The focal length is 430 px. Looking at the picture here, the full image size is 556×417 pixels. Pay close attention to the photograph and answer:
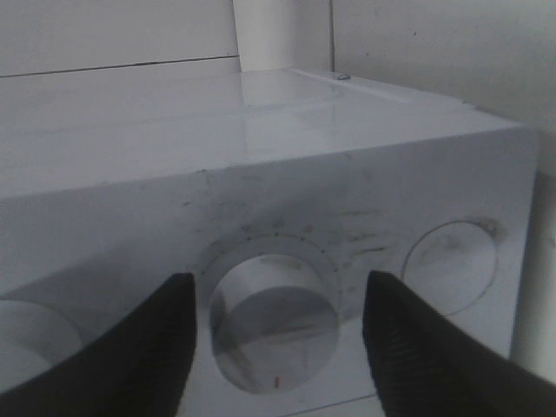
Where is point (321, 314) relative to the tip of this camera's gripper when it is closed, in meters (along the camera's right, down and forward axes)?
(0.012, 0.003, 0.002)

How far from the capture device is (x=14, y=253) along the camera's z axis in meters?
0.116

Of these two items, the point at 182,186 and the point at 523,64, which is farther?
the point at 523,64

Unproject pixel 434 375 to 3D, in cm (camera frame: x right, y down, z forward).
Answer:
(2.7, 3.2, 7.6)

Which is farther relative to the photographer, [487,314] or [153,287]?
[487,314]

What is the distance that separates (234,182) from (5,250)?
6.2cm

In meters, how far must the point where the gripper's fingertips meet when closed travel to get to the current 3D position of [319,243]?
0.024

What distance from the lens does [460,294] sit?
151mm

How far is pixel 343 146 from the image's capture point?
0.131 metres

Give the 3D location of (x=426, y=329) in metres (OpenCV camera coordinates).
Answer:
(0.029, 0.027, 0.087)

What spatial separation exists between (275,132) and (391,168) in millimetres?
44

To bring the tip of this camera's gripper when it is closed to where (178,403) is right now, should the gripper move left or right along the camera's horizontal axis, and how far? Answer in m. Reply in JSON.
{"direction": "left", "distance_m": 0.024}

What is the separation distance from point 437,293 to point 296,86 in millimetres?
168

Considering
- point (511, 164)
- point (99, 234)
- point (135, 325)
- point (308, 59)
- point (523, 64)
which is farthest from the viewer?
point (308, 59)

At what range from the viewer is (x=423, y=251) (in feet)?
0.466

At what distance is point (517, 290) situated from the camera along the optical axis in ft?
0.509

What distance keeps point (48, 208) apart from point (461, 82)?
0.178 meters

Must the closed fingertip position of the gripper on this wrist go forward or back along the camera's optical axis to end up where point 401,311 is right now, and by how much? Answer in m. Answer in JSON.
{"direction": "back", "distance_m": 0.026}

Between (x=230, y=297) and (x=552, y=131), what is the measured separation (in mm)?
126

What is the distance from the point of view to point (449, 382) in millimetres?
70

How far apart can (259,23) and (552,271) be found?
567 mm

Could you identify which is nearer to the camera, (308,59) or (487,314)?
(487,314)

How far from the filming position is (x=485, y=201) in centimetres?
14.1

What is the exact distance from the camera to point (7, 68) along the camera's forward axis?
2.594 ft

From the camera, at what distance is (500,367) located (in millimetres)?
74

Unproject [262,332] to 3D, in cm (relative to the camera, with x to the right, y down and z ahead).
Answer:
(-0.4, 3.9, 12.0)

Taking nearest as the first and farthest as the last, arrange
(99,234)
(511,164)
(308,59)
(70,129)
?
1. (99,234)
2. (511,164)
3. (70,129)
4. (308,59)
